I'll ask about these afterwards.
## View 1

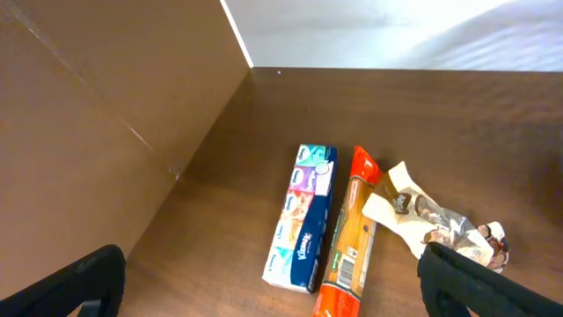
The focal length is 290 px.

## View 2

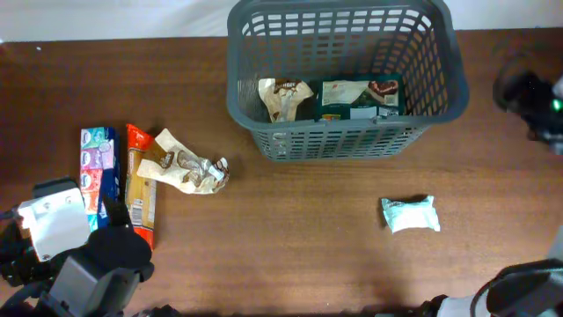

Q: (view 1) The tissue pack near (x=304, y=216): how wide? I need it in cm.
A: 8.0
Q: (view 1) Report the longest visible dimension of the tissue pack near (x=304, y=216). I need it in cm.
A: 26.6
